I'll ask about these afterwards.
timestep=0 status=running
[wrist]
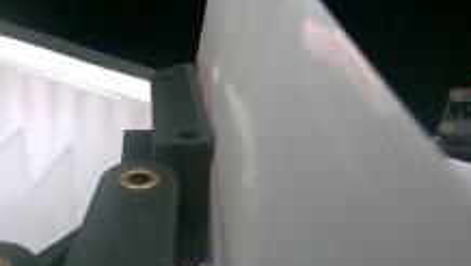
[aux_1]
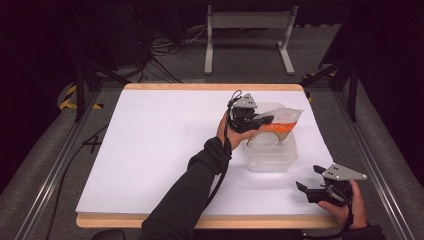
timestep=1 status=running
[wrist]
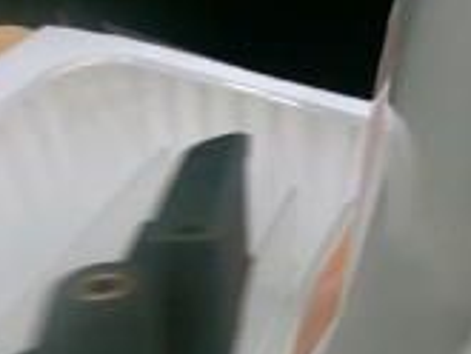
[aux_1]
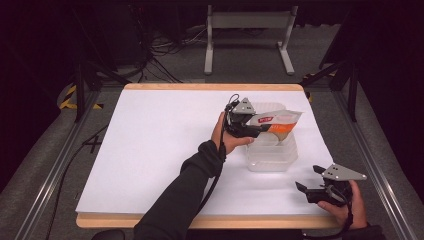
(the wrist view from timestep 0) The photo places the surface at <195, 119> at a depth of 93 millimeters.
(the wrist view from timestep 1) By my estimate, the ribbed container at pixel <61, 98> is 237 millimeters from the camera.
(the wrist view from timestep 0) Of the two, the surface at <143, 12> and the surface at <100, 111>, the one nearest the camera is the surface at <100, 111>.
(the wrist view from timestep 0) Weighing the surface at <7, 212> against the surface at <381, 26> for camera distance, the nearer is the surface at <7, 212>.
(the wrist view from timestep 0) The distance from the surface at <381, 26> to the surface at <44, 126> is 812 millimeters.
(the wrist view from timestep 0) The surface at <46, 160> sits 226 millimeters from the camera.
